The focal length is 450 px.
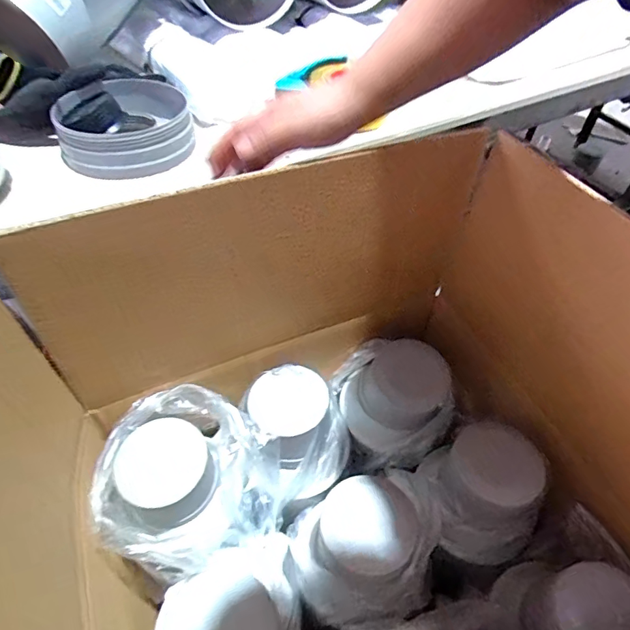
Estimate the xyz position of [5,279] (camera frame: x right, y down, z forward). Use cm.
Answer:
(-25.4, -2.9, 37.1)

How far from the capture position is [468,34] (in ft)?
1.25

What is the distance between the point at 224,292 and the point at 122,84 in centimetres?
32.1

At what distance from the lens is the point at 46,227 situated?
35.0 cm

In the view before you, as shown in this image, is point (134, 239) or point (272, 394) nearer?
point (134, 239)

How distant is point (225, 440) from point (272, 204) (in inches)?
11.18

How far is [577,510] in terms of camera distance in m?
0.50

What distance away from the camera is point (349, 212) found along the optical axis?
0.49 metres

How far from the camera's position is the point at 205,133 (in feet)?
2.01

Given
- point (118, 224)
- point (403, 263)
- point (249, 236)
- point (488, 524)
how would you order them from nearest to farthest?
point (118, 224)
point (249, 236)
point (488, 524)
point (403, 263)

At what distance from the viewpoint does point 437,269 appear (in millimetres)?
594

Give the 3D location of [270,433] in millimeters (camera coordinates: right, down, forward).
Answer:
(-50, 133, 510)

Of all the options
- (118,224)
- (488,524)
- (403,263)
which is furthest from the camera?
(403,263)

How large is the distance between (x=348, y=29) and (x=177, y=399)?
67.4 centimetres

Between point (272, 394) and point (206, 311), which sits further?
point (272, 394)

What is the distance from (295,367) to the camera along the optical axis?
56.6 cm

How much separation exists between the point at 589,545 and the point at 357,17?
83.5 cm

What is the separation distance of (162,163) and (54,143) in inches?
6.49

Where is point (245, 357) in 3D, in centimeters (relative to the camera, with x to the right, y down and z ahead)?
(-8.9, 5.4, 58.1)

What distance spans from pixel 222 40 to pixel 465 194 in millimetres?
445

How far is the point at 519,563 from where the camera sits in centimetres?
52.8

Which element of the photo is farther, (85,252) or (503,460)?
(503,460)

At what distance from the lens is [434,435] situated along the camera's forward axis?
59.9 centimetres
